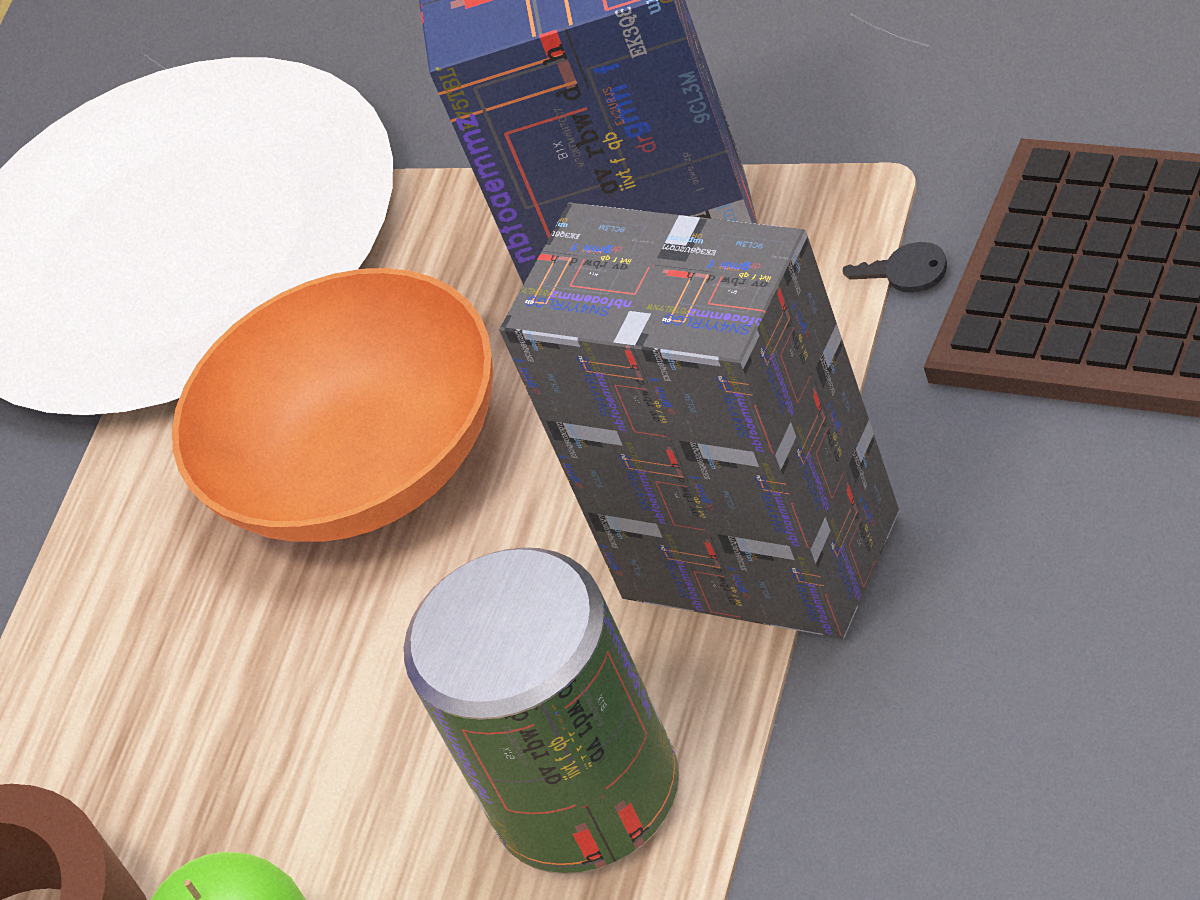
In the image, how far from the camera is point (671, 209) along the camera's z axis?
49.06 inches

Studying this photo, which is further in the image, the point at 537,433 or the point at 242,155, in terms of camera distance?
the point at 242,155

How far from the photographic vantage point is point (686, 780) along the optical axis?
3.699ft

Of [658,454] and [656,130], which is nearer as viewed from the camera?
[658,454]

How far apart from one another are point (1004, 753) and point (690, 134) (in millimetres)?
289

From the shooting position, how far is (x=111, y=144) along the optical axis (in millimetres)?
1453

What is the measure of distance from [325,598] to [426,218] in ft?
0.706

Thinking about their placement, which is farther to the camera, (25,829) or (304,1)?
(304,1)

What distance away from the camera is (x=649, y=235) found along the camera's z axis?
1.083 m

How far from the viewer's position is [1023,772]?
1.091 metres

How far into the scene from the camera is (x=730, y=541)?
1.125 m

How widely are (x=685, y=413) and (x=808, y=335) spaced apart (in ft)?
0.175

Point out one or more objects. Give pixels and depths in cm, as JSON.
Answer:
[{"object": "key", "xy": [905, 267], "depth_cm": 126.0}, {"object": "can", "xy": [543, 709], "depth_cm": 103.7}]

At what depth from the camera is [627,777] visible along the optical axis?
108.4 centimetres

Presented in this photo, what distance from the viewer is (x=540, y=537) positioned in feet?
4.022

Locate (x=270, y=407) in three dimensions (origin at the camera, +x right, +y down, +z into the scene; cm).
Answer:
(-14.3, -1.8, 130.1)

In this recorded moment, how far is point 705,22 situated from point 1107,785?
1.569 ft

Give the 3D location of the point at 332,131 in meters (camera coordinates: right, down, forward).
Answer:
(-0.125, -0.149, 1.410)
